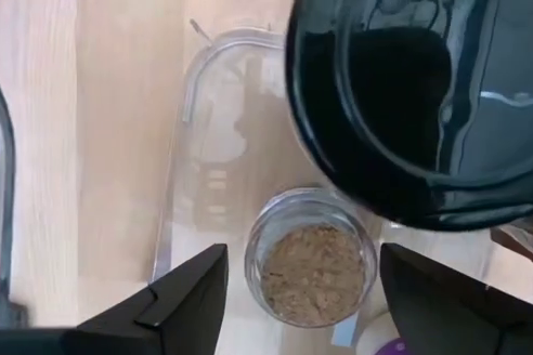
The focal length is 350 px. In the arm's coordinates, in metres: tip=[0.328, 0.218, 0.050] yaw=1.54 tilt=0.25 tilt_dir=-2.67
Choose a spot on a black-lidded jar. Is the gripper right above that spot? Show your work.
Black-lidded jar: pixel (451, 97)
Spot straight below the gripper: (303, 256)
Gap right in the image ≈ 0.019 m
Gap up in the image ≈ 0.040 m
Image right, in the arm's axes = (cos(yaw), sin(yaw)) = (cos(1.54), sin(1.54)) = (0.031, 1.000)
Image up, in the arm's axes = (-sin(yaw), cos(yaw)) = (-1.000, 0.031)
Move = gap right × image right + gap up × image up = 0.019 × (0.031, 1.000) + 0.040 × (-1.000, 0.031) = (-0.039, 0.020) m
Target = tip + move = (0.328, 0.218) + (-0.039, 0.020) = (0.289, 0.238) m
Distance to move = √((-0.039)² + 0.020²) = 0.044 m
Lined up (within 0.02 m)? 0.044 ≥ 0.02, so no
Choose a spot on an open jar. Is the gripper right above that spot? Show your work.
Open jar: pixel (313, 270)
Spot straight below the gripper: (303, 256)
Gap right in the image ≈ 0.004 m
Gap up in the image ≈ 0.001 m
Image right, in the arm's axes = (cos(yaw), sin(yaw)) = (cos(1.54), sin(1.54)) = (0.031, 1.000)
Image up, in the arm's axes = (-sin(yaw), cos(yaw)) = (-1.000, 0.031)
Move = gap right × image right + gap up × image up = 0.004 × (0.031, 1.000) + 0.001 × (-1.000, 0.031) = (-0.001, 0.004) m
Target = tip + move = (0.328, 0.218) + (-0.001, 0.004) = (0.327, 0.222) m
Distance to move = √((-0.001)² + 0.004²) = 0.004 m
Lined up (within 0.02 m)? 0.004 < 0.02, so yes
